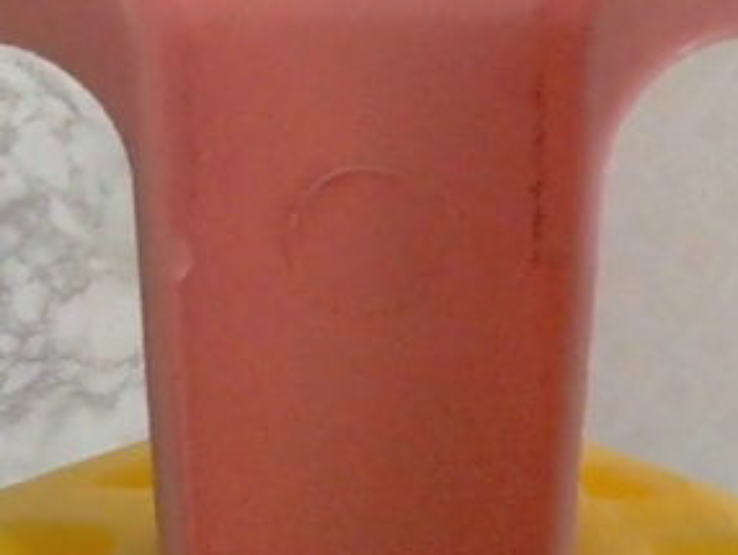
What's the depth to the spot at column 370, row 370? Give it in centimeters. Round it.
~6 cm
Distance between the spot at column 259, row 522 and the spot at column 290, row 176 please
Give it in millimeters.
~23 mm
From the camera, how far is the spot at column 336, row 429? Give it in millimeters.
~65 mm
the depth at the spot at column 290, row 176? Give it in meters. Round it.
~0.06 m
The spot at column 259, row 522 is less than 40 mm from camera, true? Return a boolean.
false
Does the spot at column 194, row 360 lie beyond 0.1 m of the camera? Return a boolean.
false
